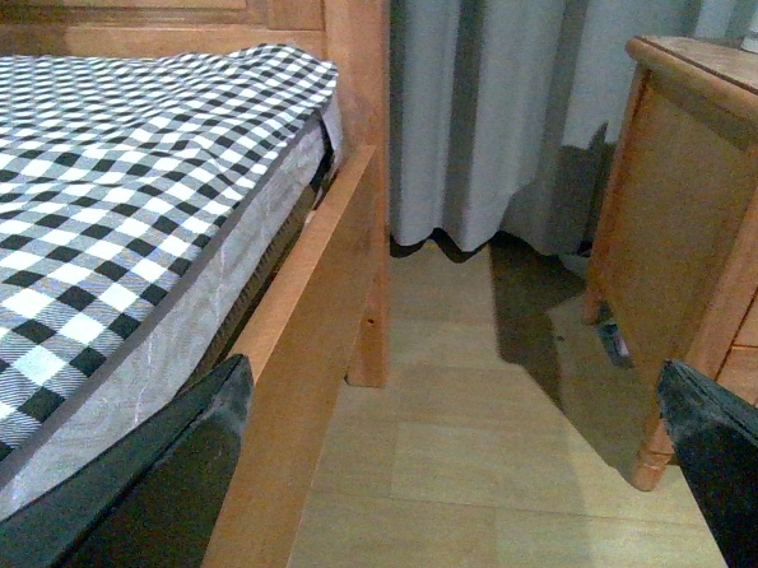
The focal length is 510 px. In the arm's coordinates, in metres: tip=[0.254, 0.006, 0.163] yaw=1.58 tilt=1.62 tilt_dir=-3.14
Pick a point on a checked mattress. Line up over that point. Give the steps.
Checked mattress: pixel (129, 148)
Going straight down, the gripper lands: below the picture
Offset right in the picture ≈ -0.170 m
Offset up in the picture ≈ 0.218 m
Picture right, in the arm's axes = (cos(yaw), sin(yaw)) = (cos(1.58), sin(1.58)) = (-0.009, 1.000)
Picture up, in the arm's axes = (-sin(yaw), cos(yaw)) = (-1.000, -0.009)
Move = offset right · picture right + offset up · picture up = -0.170 · (-0.009, 1.000) + 0.218 · (-1.000, -0.009) = (-0.216, -0.172) m
Target = tip + move = (0.254, 0.006) + (-0.216, -0.172) = (0.038, -0.166) m
Distance to move = √((-0.216)² + (-0.172)²) = 0.276 m
Lined up before the move (within 0.02 m)? 0.276 ≥ 0.02, so no
